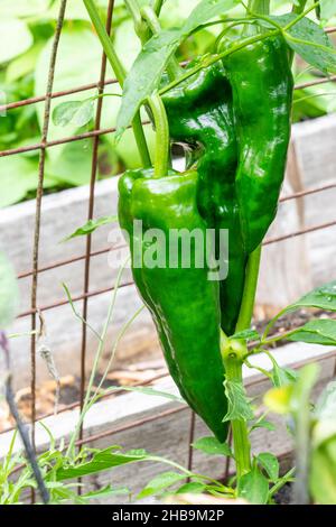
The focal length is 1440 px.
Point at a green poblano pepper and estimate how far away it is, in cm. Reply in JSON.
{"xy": [214, 168], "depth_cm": 66.5}
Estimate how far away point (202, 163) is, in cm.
66.3
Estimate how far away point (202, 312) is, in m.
0.668
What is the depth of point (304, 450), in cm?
42.3
